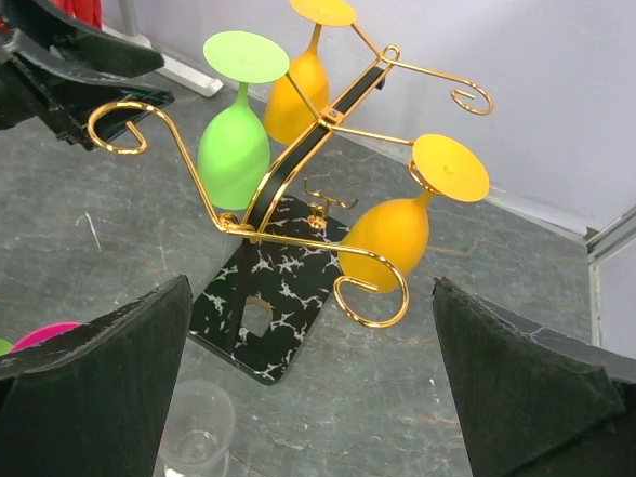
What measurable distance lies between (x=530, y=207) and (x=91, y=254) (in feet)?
2.405

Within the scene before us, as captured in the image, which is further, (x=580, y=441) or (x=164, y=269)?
(x=164, y=269)

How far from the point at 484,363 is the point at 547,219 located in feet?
2.566

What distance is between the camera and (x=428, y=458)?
19.44 inches

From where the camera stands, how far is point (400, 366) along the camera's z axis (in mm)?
552

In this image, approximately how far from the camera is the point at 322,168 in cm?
73.0

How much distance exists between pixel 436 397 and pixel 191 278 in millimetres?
354

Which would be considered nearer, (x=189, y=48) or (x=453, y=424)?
(x=453, y=424)

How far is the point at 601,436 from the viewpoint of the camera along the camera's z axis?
6.3 centimetres

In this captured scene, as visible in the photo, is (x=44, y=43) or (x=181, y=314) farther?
(x=44, y=43)

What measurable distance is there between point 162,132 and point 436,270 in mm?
497

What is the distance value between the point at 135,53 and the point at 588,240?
2.659ft

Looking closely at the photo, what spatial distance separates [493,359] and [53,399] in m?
0.091

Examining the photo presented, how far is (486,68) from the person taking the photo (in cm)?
62.6

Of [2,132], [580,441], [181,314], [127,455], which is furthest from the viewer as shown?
[2,132]

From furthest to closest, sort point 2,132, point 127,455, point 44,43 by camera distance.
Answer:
point 2,132 → point 44,43 → point 127,455

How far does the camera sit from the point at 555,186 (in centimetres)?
74.5

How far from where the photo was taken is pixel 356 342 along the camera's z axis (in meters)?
0.558

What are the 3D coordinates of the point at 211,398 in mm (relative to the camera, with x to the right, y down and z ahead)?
(-74, 112, 292)

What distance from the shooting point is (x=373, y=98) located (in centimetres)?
71.8

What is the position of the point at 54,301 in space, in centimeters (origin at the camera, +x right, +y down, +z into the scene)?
(-31.7, 7.6, 50.1)

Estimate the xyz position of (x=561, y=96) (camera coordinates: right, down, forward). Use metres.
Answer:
(0.360, -0.209, 0.622)

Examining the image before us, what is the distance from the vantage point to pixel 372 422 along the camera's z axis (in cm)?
50.3
